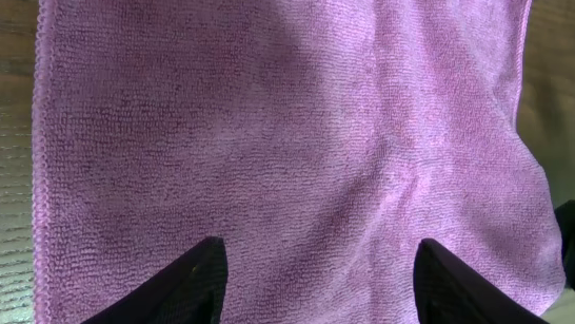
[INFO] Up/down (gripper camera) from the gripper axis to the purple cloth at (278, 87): Up
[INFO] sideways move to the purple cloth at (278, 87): 0.7 inches to the left
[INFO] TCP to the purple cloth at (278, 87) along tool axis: 3.6 inches
